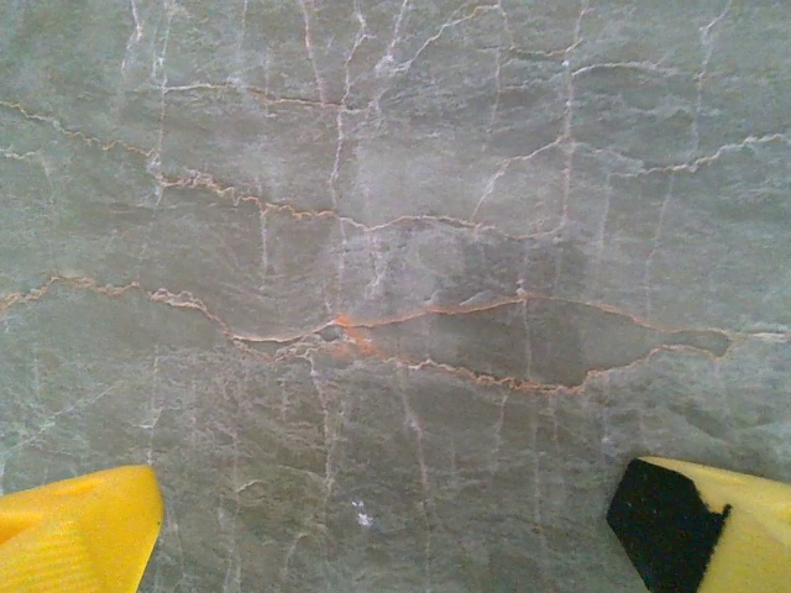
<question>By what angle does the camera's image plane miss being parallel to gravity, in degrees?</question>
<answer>78 degrees.</answer>
